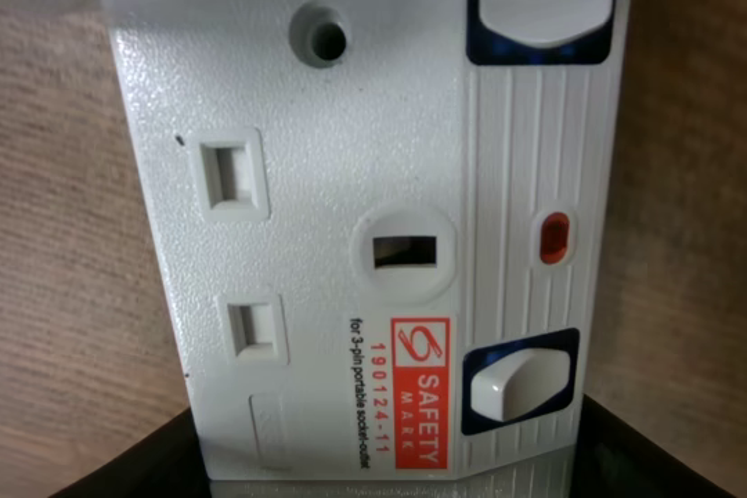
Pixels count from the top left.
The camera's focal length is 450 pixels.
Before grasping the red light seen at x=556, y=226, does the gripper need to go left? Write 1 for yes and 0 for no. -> 0
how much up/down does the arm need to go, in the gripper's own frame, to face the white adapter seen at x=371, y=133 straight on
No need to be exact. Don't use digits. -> Up six centimetres.
